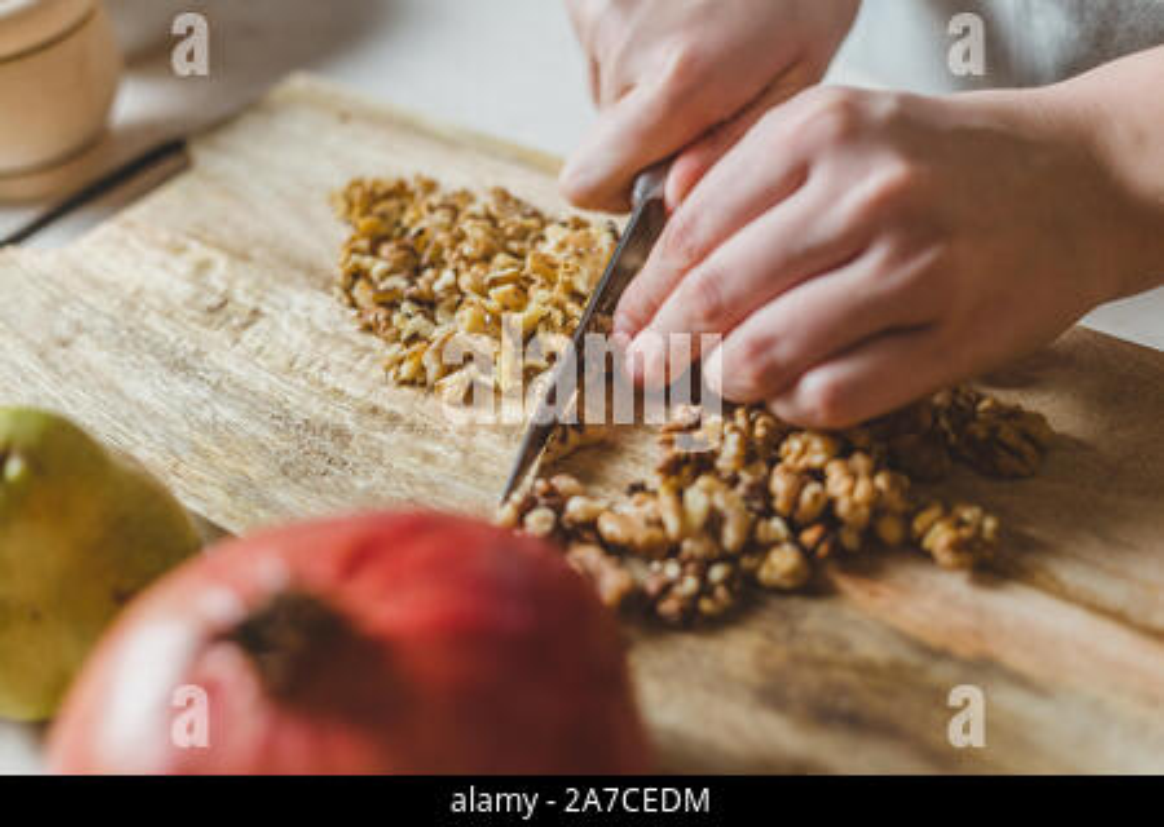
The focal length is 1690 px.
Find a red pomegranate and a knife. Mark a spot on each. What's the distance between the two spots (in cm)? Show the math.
Red pomegranate: at (360, 662), depth ≈ 29.4 cm
Knife: at (596, 314), depth ≈ 41.3 cm
Difference across the image ≈ 8.0 cm
Depth difference = 41.3 - 29.4 = 11.9 cm
Total distance = √(difference across the image² + depth difference²) = √(8.0² + 11.9²) = 14.3 cm
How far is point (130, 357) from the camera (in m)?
0.445
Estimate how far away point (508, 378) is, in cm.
42.5
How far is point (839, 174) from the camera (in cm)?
37.8
